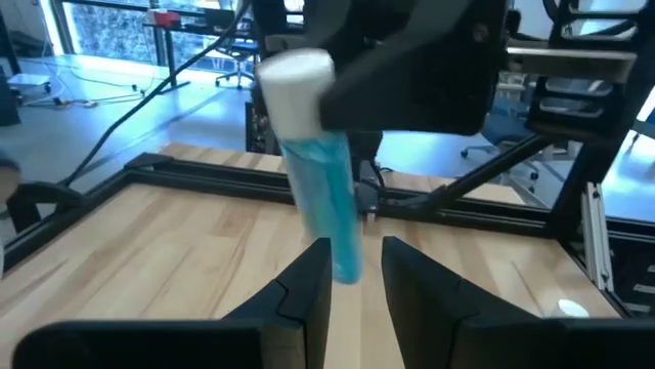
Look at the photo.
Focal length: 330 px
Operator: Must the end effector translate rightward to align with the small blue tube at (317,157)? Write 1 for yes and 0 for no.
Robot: 0
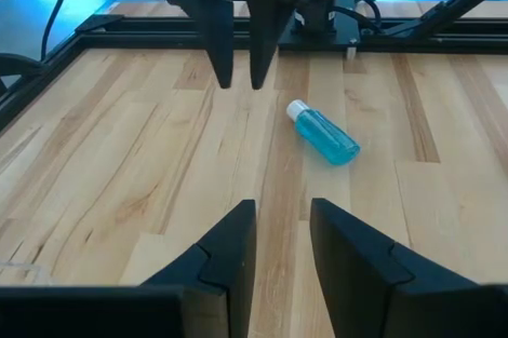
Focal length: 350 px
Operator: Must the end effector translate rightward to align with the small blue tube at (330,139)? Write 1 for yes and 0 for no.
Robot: 1
